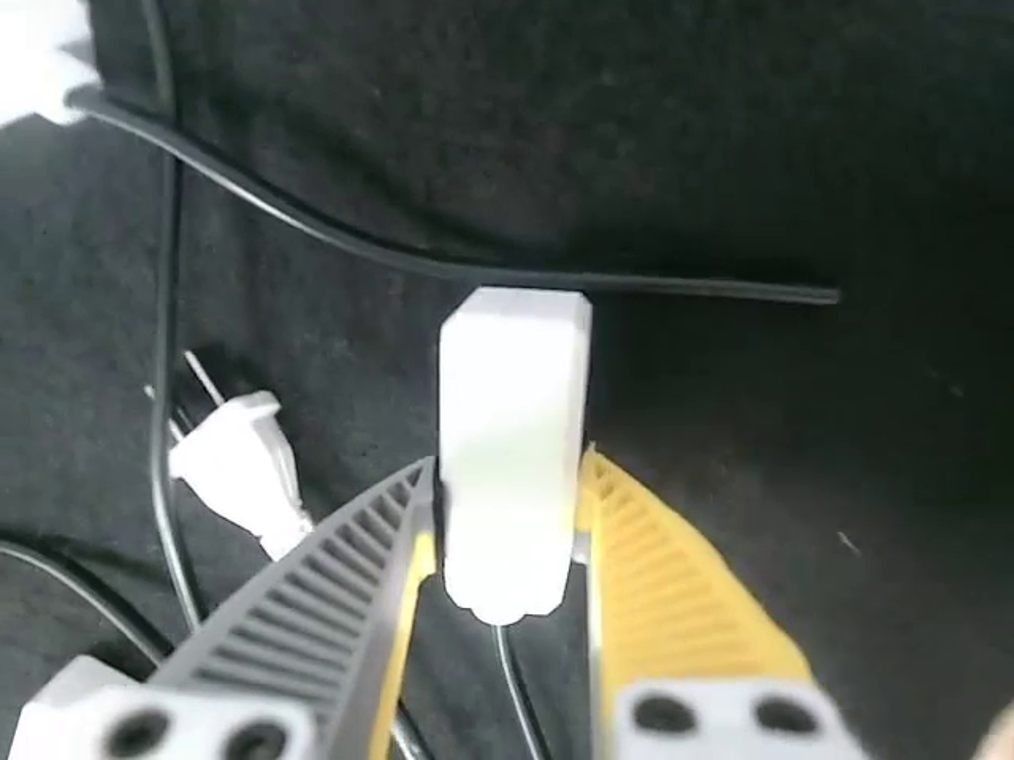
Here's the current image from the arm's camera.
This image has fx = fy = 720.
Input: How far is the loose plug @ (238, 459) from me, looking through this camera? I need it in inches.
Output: The loose plug @ (238, 459) sits about 5.7 inches away.
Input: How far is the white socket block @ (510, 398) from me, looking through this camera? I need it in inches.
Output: The white socket block @ (510, 398) sits about 4.3 inches away.
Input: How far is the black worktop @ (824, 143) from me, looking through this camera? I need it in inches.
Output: The black worktop @ (824, 143) sits about 4.5 inches away.
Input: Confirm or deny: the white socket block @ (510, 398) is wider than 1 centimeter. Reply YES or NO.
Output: YES
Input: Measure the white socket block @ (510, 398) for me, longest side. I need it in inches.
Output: Maybe 2.2 inches.
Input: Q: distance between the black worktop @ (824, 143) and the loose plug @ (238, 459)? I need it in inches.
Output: Estimated: 4.7 inches.
